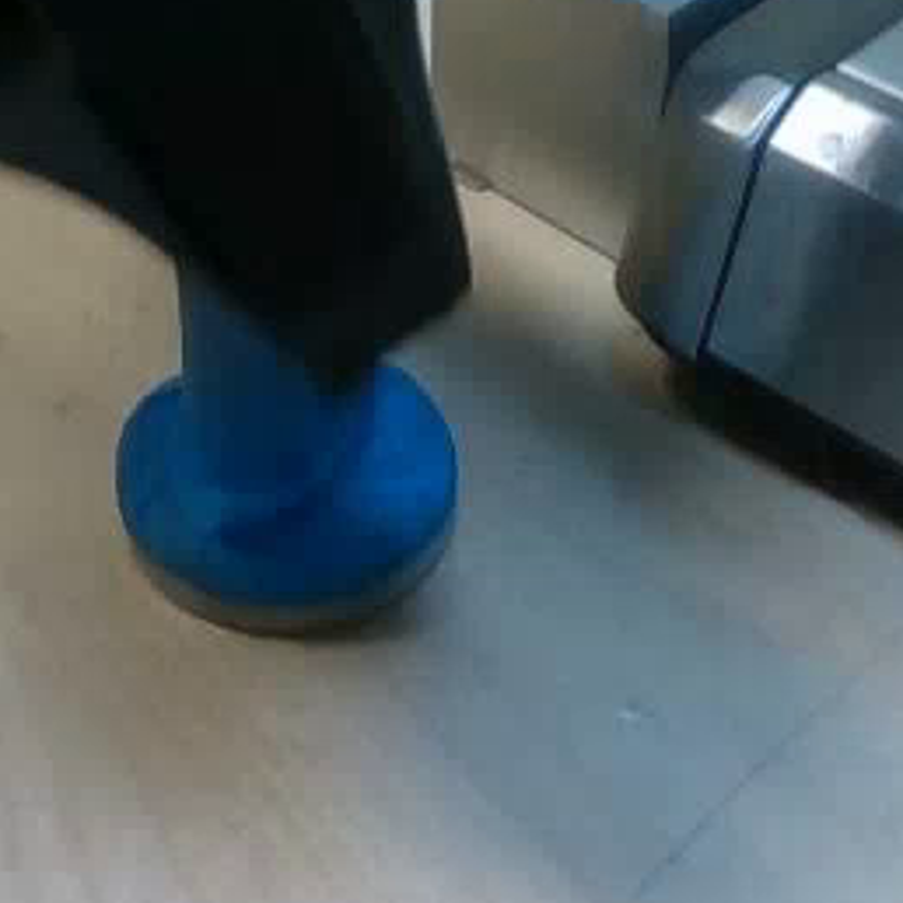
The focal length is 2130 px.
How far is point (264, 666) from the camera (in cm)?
30.2
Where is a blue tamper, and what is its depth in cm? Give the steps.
Position in the image: (288, 509)
Edges: (131, 418), (438, 554)
Apparent size = sqrt((438 - 131)^2 + (554 - 418)^2) = 336 px
Real size ≈ 5.0 cm
Distance = focal length * real size / apparent size = 2130 * 5.0 / 336 = 31.7 cm
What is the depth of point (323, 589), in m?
0.298
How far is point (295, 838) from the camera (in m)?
0.281
